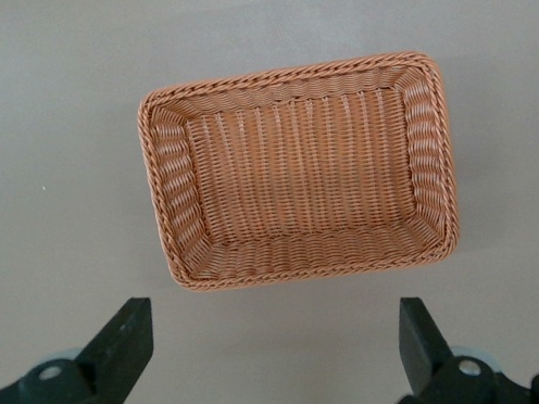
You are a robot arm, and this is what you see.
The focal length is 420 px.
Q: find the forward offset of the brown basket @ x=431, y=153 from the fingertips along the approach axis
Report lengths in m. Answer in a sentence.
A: The approach-axis offset between the TCP and the brown basket @ x=431, y=153 is 0.321 metres.
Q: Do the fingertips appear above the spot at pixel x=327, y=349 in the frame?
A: Yes.
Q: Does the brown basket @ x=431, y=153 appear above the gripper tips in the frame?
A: Yes.
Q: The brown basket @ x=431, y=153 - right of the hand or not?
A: Yes.
